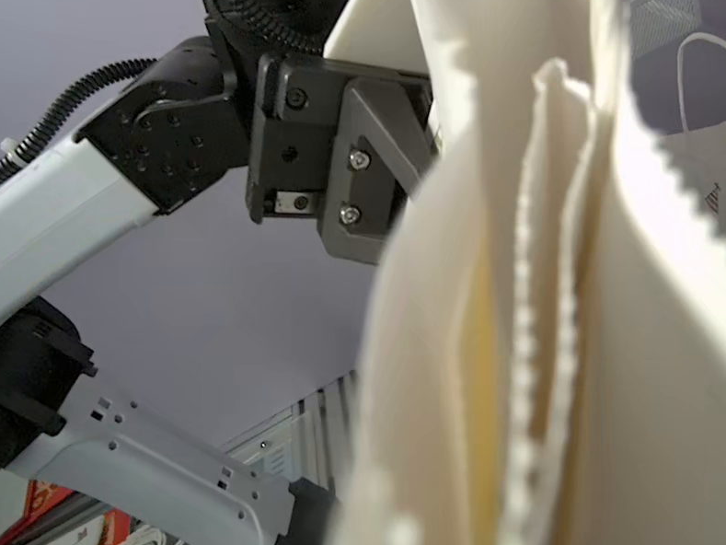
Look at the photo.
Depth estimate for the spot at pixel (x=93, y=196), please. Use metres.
Looks like 0.345m.

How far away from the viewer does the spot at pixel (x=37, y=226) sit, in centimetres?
The spot at pixel (x=37, y=226) sits about 36.3cm away.

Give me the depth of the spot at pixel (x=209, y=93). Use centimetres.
It's roughly 30.2cm from the lens.

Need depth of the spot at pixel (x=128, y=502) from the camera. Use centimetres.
It's about 51.7cm away.

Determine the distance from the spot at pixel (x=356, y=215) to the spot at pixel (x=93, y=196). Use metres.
Straight line: 0.178m.

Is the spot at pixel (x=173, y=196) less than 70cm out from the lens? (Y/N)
Y

